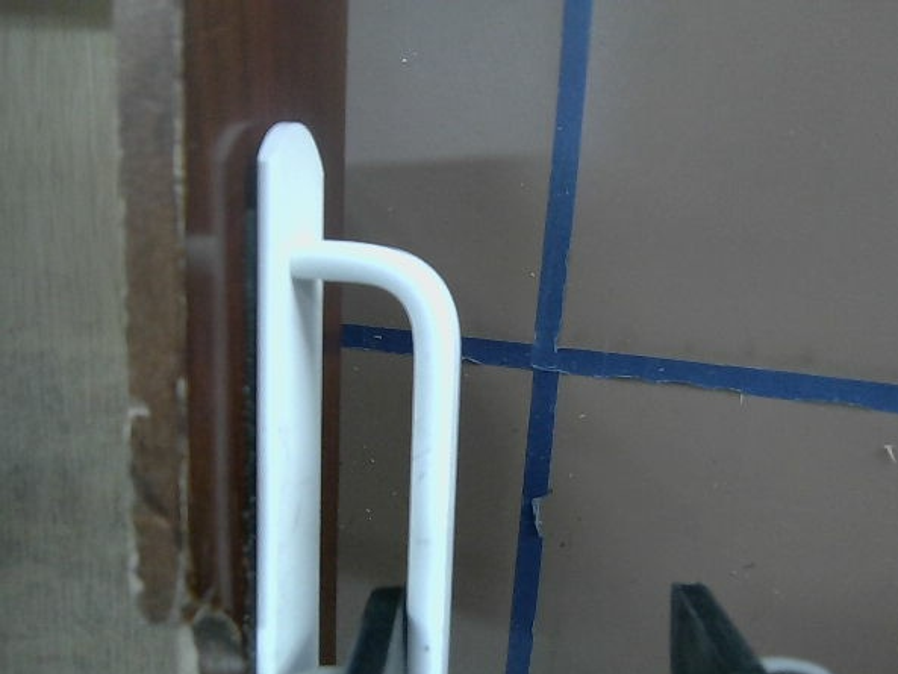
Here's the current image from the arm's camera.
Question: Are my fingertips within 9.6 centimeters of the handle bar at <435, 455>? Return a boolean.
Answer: True

